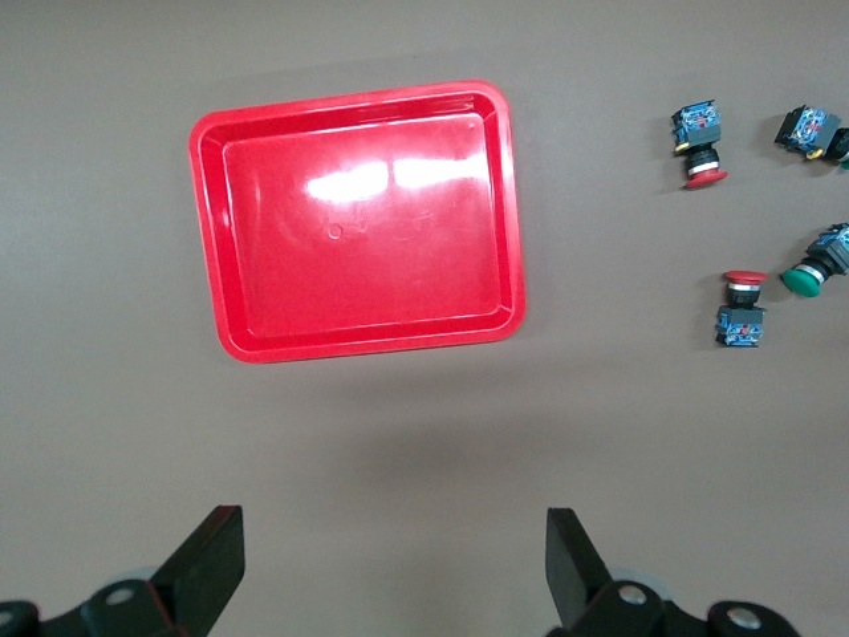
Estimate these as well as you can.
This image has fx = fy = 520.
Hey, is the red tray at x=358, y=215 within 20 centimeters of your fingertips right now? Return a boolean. False
